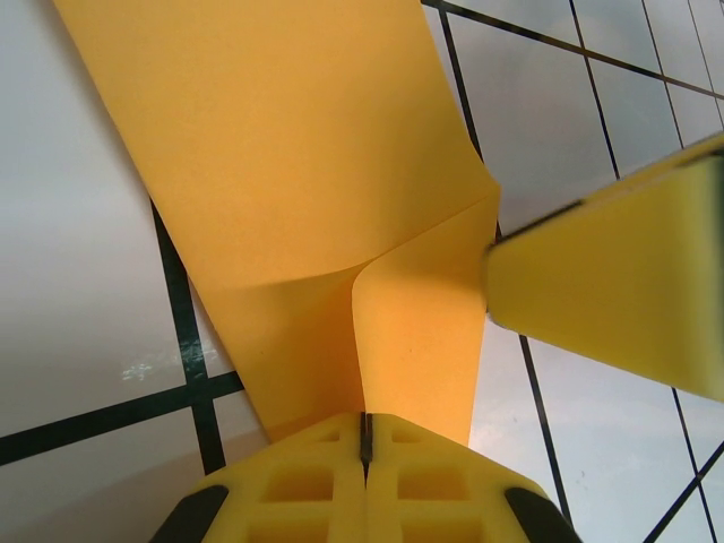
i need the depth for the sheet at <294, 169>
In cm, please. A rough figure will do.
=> Depth: 10 cm.
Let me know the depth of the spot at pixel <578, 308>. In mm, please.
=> Maybe 75 mm.
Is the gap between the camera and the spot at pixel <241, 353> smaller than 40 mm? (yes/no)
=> no
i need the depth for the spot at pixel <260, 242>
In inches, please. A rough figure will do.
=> Approximately 4 in.
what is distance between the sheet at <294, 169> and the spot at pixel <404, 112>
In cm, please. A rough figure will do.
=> About 4 cm apart.
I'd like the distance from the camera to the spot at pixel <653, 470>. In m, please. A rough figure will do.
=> Somewhere near 0.17 m.
